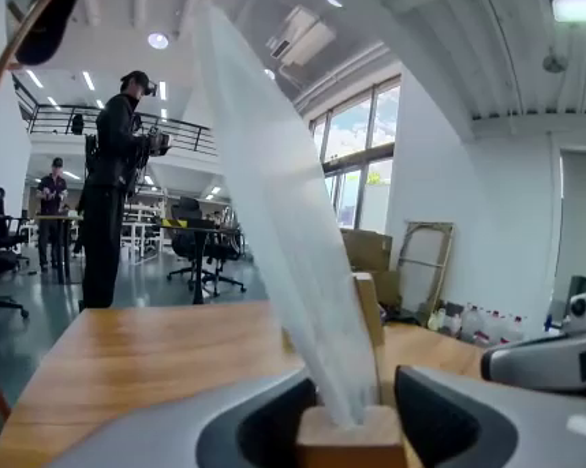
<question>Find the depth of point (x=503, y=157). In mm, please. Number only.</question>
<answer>1585</answer>
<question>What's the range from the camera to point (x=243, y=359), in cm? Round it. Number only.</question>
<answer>39</answer>
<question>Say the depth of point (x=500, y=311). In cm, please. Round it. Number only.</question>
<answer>137</answer>
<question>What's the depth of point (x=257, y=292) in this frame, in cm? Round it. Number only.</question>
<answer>258</answer>
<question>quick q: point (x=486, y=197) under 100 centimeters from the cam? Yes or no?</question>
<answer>No.</answer>
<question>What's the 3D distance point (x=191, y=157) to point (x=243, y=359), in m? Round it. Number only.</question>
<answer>6.10</answer>
